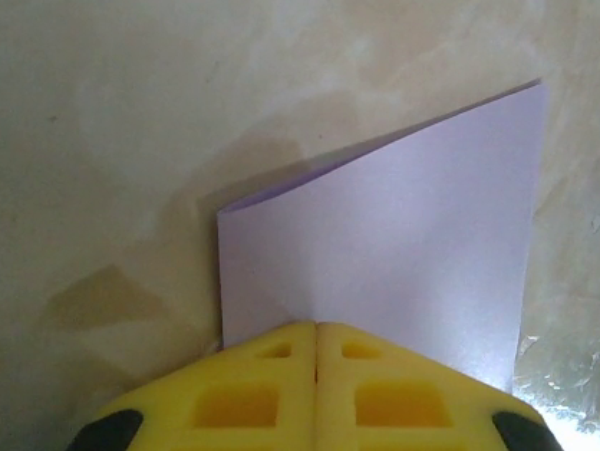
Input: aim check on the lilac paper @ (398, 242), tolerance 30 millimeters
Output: Yes.
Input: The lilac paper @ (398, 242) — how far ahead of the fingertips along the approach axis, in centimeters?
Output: 1.9 centimeters or so.
